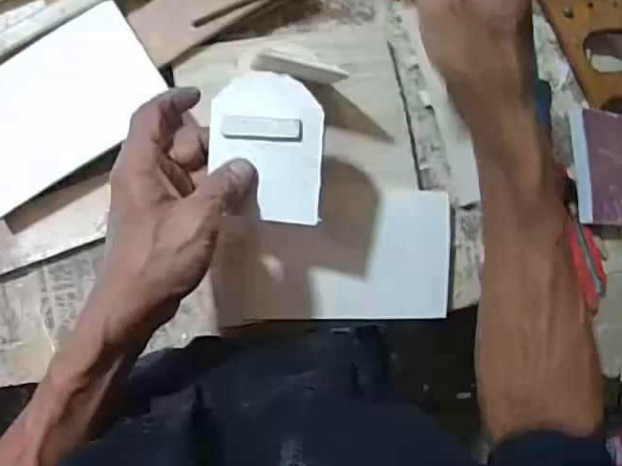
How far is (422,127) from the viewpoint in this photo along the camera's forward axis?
485mm

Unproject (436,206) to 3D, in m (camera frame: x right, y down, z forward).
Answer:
(0.101, -0.022, 0.464)

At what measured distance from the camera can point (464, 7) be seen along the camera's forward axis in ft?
0.81

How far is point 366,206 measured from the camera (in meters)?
0.45

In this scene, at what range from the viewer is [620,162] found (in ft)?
1.63

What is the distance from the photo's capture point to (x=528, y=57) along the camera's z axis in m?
0.26

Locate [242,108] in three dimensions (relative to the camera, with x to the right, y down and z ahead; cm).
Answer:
(-3.9, -7.5, 34.5)

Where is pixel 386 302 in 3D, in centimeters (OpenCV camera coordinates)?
(6.0, 5.2, 45.5)

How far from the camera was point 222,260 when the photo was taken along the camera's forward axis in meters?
0.43

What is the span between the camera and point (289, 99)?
13.53 inches

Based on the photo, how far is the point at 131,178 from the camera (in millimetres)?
303

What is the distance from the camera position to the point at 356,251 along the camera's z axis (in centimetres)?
44.9
